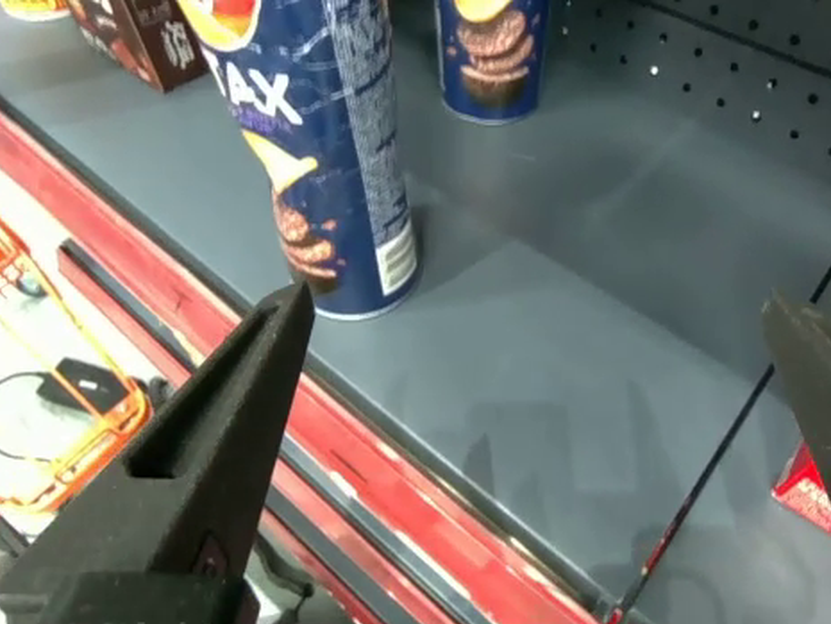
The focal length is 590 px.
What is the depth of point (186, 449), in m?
0.079
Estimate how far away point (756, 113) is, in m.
0.365
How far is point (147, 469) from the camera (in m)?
0.076
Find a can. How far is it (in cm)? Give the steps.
Location: (492, 29)
Edges: (440, 61), (542, 61)
Apparent size = 542 - 440 = 102 px
Physical size ~ 6.4 cm
Depth = focal length * physical size / apparent size = 590 * 6.4 / 102 = 37.0 cm
